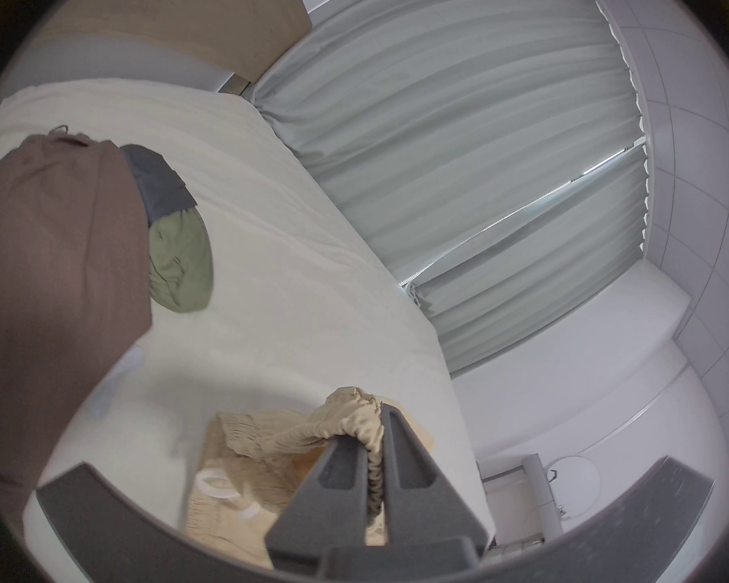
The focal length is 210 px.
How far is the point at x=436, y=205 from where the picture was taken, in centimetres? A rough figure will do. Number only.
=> 111
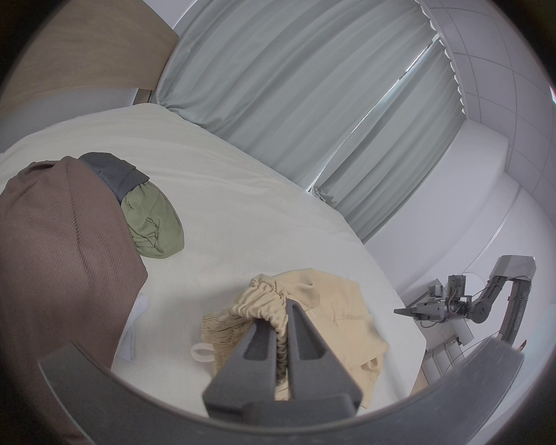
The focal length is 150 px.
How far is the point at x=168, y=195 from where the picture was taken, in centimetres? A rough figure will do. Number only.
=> 28
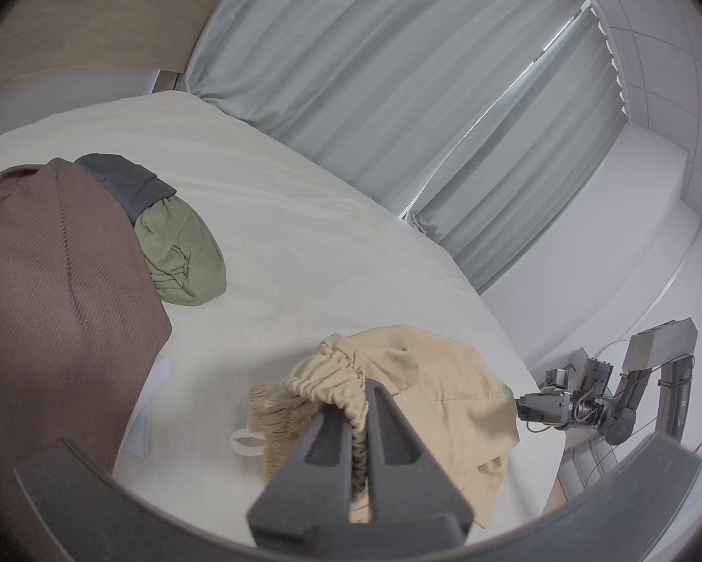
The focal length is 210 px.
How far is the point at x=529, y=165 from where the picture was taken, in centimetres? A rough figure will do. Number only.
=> 114
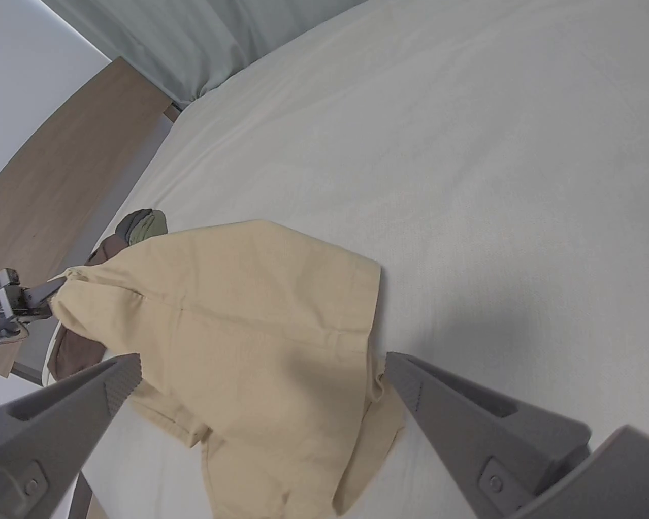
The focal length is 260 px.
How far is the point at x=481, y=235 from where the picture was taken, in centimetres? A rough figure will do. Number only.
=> 21
